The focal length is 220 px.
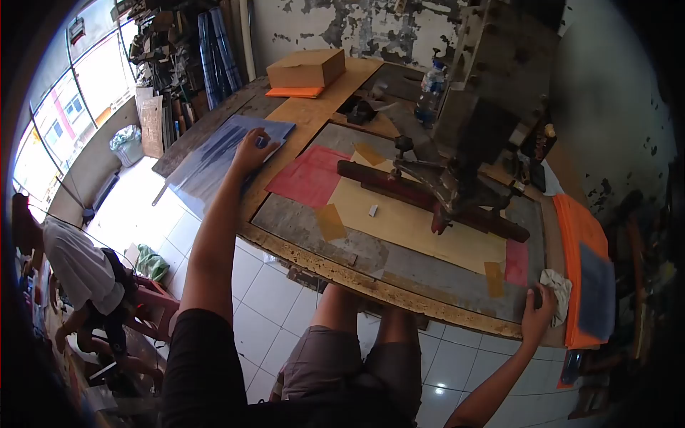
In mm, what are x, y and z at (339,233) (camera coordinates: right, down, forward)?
(-18, 44, 447)

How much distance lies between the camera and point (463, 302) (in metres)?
0.375

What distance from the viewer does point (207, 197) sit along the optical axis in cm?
48.1

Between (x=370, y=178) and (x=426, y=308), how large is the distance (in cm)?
29.8

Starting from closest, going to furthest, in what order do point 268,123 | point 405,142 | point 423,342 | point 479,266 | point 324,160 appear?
point 405,142 → point 479,266 → point 324,160 → point 268,123 → point 423,342

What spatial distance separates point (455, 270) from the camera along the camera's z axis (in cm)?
40.9

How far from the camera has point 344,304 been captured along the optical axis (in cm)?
66.2

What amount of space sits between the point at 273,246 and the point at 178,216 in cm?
175.0

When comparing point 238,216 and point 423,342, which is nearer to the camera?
point 238,216

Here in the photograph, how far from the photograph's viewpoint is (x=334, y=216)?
0.468 metres

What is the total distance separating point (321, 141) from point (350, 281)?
39.4cm

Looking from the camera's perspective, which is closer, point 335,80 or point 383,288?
point 383,288

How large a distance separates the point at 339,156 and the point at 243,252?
1.106 metres

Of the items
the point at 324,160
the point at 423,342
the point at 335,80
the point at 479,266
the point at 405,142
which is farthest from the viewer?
the point at 423,342

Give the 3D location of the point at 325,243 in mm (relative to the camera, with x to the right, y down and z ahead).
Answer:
(-45, 62, 432)

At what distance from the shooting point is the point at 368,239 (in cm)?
44.2

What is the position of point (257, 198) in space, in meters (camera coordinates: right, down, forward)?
(-0.216, -0.033, 0.489)

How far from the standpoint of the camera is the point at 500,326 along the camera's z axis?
0.340m

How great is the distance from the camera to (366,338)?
3.547 feet

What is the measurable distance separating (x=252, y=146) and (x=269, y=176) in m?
0.089

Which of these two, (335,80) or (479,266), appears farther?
(335,80)

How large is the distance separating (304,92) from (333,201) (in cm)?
50.3

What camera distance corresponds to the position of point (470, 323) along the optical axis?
35.3 centimetres
